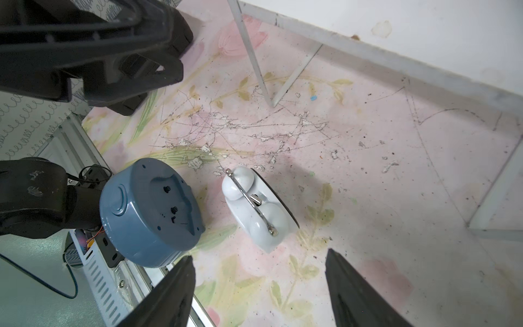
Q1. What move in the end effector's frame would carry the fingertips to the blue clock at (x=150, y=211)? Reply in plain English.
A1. It's 11.3 cm left, 4.1 cm down and 8.3 cm forward in the gripper's frame.

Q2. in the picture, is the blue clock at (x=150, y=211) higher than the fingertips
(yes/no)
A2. Yes.

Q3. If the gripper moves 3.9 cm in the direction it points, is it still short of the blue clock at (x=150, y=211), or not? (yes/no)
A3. Yes

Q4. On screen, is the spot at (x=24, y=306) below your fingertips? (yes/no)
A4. Yes.

